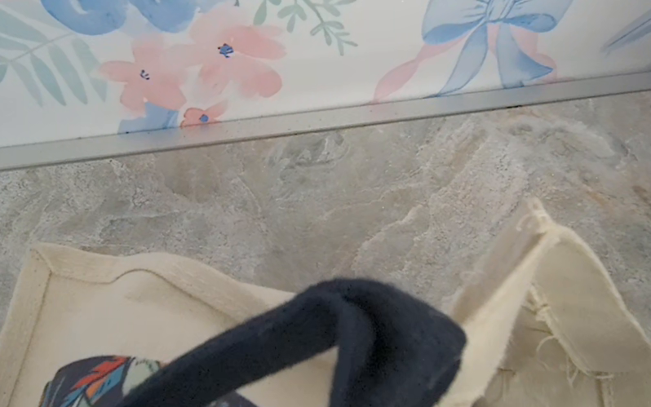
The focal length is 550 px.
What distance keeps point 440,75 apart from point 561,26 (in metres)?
0.117

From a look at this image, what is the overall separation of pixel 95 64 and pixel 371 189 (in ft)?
0.762

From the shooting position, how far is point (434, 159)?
46.9cm

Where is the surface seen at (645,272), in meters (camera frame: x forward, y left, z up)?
(0.432, -0.245, -0.050)

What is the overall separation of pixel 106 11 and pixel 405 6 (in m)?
0.230

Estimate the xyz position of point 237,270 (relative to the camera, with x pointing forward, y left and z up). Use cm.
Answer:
(39.1, 6.4, -4.5)

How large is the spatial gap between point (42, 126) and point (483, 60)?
393 millimetres

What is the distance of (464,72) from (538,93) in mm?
77

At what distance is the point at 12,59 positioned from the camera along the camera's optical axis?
0.386 metres

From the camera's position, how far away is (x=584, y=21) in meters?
0.513

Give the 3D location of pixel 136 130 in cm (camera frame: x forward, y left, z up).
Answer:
(46.5, 16.4, 5.9)

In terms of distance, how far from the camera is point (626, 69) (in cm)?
58.2

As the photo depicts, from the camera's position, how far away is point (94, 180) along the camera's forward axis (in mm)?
416

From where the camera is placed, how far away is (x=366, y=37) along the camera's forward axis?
45.8 cm

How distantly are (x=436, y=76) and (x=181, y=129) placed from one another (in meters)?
0.239

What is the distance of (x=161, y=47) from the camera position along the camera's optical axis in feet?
1.350

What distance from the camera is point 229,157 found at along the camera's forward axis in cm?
44.4

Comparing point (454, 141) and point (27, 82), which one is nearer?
point (27, 82)

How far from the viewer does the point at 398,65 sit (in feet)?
1.618
